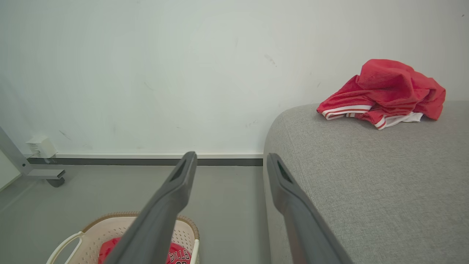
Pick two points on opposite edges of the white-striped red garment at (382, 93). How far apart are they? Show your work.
Real span ≈ 11.2 cm
Edge pixels: (376, 127), (389, 60)
Apparent span = √((389 - 376)² + (127 - 60)²) = 68 px
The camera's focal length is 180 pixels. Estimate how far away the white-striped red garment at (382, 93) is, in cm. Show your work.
Distance from the camera = focal length · real span / apparent span = 180 · 11.2 / 68 = 29.6 cm
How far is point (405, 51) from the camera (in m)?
0.498
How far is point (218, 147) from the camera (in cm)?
75.9
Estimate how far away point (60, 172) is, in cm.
72.1
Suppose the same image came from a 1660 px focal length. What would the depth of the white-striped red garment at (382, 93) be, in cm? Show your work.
Distance from the camera = focal length · real span / apparent span = 1660 · 11.2 / 68 = 273.4 cm
